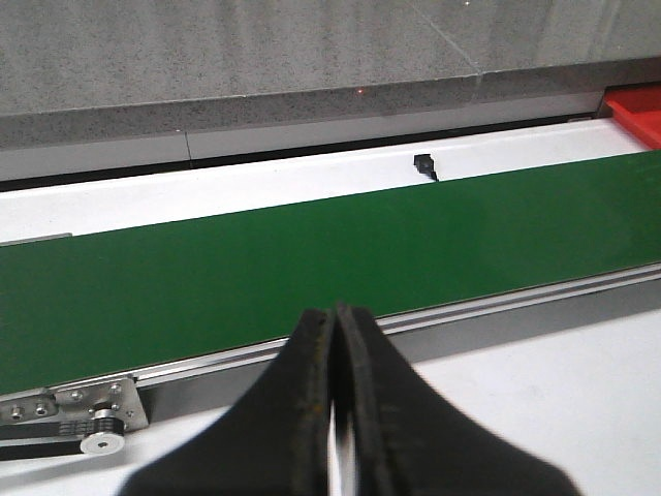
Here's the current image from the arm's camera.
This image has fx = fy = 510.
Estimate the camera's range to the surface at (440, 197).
about 492 mm
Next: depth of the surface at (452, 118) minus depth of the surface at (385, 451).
about 631 mm
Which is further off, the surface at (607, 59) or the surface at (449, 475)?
the surface at (607, 59)
